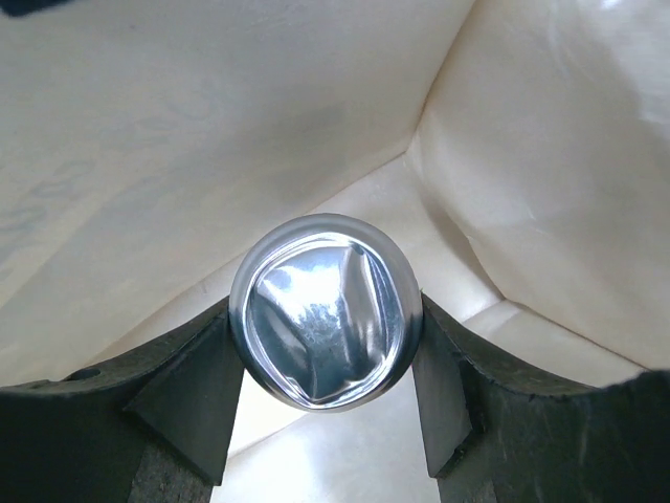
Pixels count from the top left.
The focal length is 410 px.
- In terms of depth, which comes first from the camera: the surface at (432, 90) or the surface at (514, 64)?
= surface at (514, 64)
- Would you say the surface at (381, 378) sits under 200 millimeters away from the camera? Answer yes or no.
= yes
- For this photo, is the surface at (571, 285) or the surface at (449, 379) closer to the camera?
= surface at (449, 379)
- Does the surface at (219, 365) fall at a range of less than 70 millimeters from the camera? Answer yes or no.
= no
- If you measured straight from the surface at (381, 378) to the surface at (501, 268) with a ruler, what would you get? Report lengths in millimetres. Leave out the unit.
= 123
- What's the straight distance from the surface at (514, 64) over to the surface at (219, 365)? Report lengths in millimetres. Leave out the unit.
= 106
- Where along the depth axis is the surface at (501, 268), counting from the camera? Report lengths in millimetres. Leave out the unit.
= 211
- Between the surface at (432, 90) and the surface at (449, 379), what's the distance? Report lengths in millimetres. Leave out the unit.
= 125
